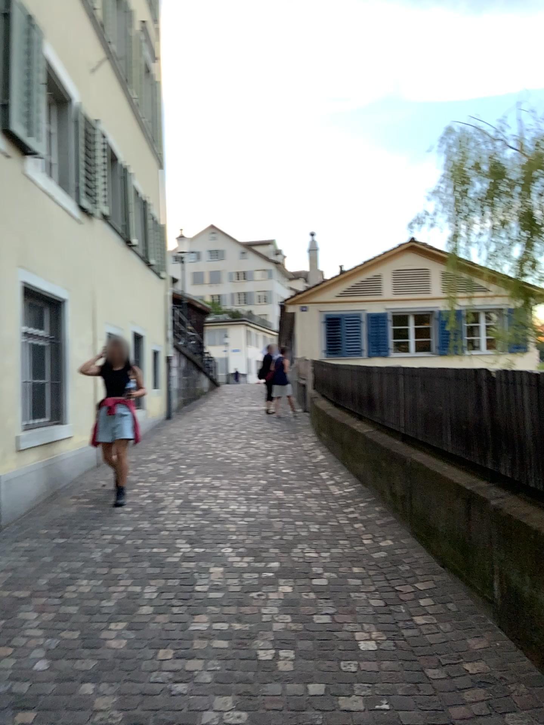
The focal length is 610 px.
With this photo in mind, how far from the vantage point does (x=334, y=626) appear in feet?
10.5

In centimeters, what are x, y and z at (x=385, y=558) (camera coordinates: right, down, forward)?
(79, 140, 417)

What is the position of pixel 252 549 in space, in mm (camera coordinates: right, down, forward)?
(-135, 1417, 4406)

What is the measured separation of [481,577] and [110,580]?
2.23 meters

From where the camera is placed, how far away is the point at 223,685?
266cm

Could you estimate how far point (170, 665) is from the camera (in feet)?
9.25

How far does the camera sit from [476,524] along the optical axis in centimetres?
333

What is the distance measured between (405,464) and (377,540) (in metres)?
0.63

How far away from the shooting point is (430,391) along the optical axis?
430 cm

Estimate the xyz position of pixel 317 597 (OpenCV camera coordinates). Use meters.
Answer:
(0.27, 1.43, 3.57)

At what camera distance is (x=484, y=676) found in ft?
8.88

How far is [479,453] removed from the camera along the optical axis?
3.52 meters

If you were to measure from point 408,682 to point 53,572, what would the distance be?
241cm

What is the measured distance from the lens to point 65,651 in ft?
9.64

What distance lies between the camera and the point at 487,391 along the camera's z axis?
3389 mm
